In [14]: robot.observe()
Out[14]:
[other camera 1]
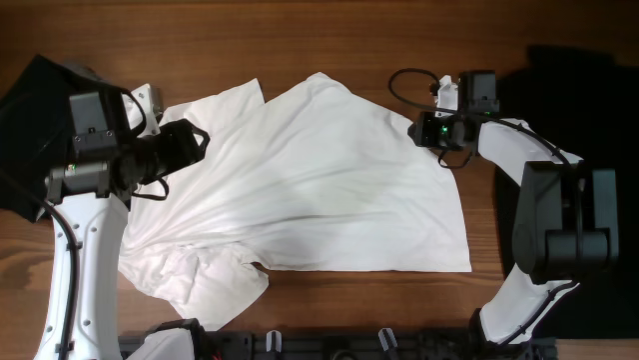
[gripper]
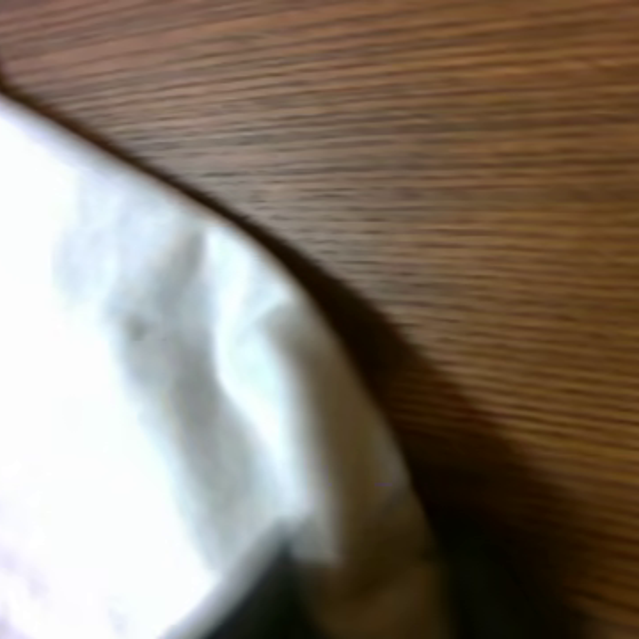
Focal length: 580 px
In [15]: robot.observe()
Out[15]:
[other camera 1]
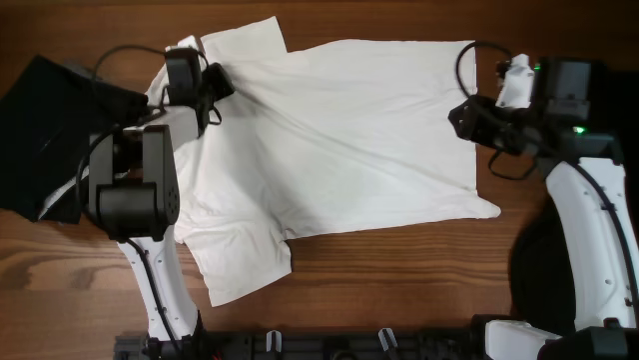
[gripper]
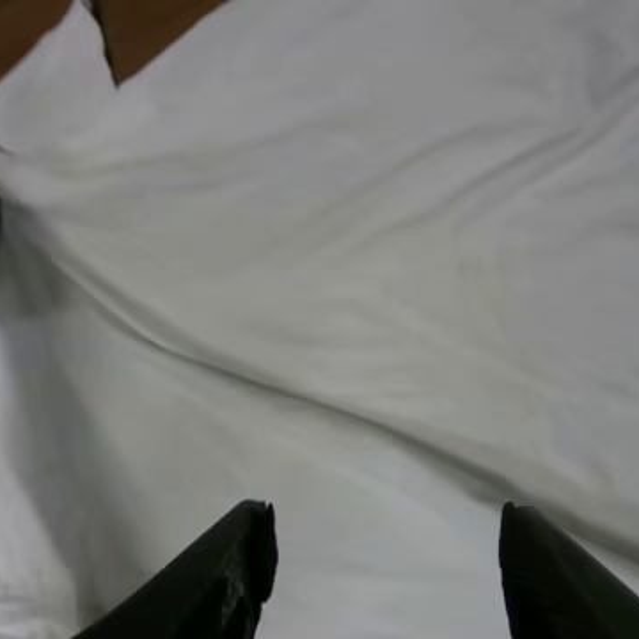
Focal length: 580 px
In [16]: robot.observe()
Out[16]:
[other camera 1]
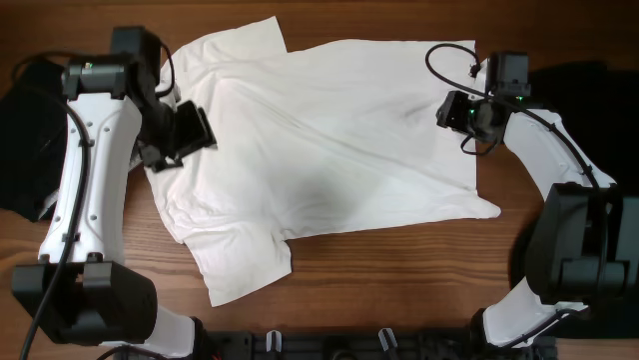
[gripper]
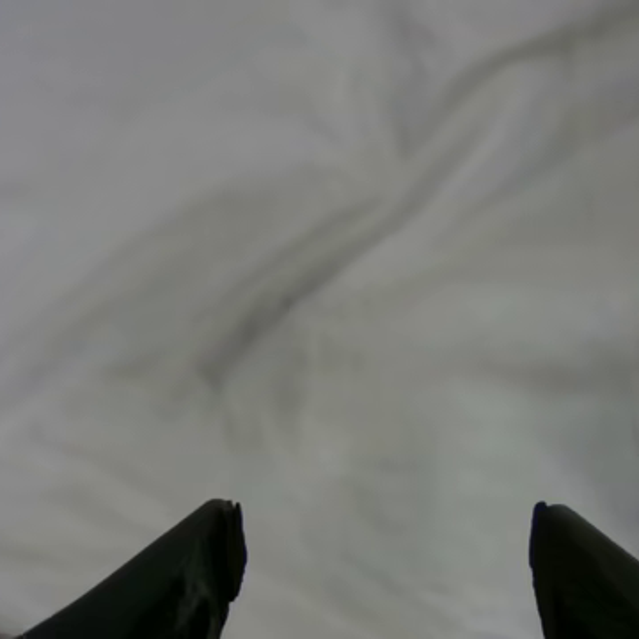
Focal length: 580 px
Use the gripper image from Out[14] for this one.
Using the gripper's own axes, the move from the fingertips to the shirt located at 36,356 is 81 mm left, 8 mm up and 45 mm forward.
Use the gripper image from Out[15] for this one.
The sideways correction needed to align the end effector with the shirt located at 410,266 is 12 mm right.
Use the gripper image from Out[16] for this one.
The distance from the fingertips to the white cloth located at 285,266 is 94 mm.
